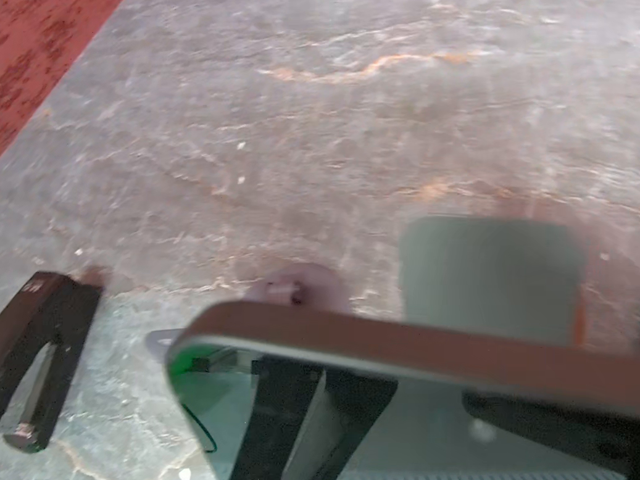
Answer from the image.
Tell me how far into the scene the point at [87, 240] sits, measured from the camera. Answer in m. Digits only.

0.369

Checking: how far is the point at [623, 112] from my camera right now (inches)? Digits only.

8.7

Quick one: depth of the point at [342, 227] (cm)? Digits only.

27.6

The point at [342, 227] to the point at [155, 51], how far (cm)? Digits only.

26.7

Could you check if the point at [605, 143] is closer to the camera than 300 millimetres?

Yes.

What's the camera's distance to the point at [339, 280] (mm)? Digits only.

262

